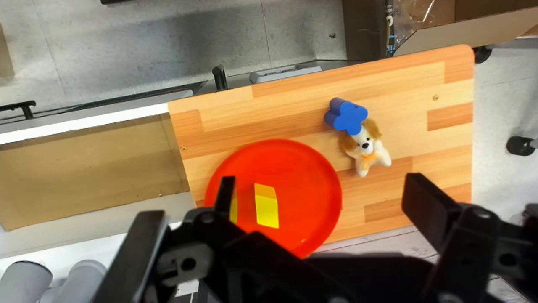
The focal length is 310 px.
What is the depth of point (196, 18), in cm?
86.8
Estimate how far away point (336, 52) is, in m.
0.92
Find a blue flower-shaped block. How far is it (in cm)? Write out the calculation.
Pixel: (349, 118)
Edges: (329, 110), (361, 122)
Apparent size = sqrt((361 - 329)**2 + (122 - 110)**2) = 34 px
True size ~ 4.3 cm
Depth = focal length * true size / apparent size = 310 * 4.3 / 34 = 39.2 cm
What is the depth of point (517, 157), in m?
1.12
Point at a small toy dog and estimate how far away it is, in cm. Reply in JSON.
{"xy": [370, 152], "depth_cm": 37.1}
